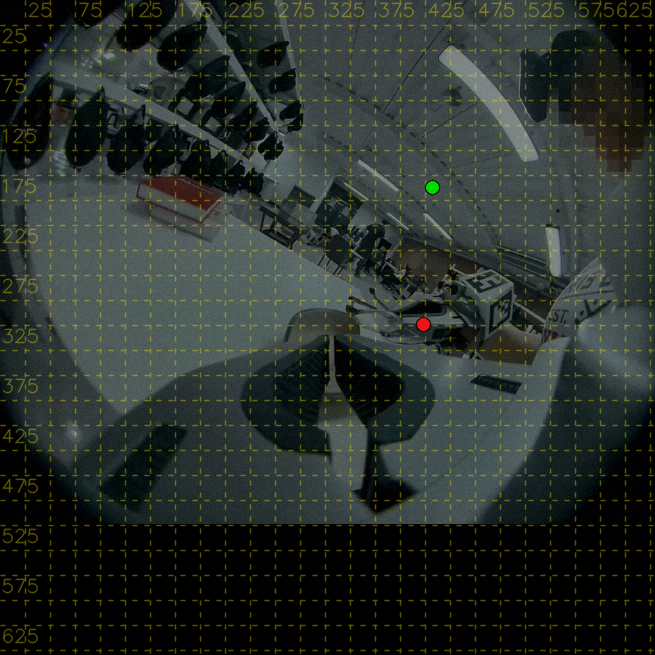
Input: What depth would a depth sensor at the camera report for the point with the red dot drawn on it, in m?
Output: Roughly 0.17 m
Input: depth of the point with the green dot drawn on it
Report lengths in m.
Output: Roughly 2.87 m
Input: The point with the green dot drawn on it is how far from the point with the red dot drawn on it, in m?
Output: Roughly 3.88 m
